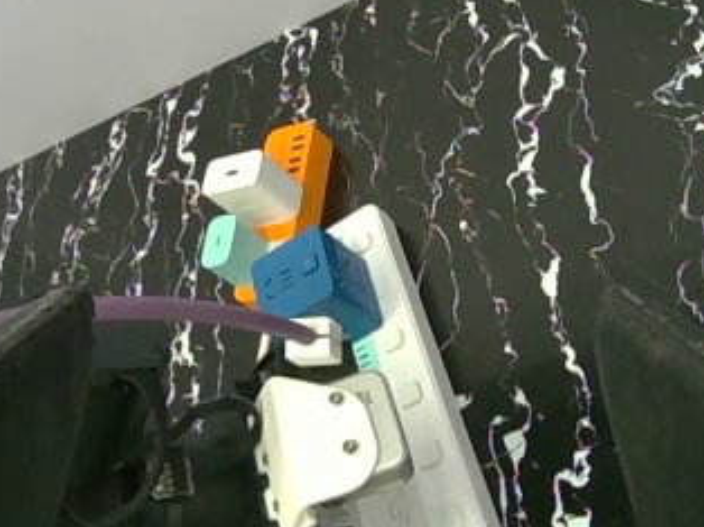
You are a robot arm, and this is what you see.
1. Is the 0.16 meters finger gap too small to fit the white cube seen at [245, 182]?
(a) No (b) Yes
(a)
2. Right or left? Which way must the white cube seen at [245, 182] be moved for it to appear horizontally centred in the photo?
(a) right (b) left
(a)
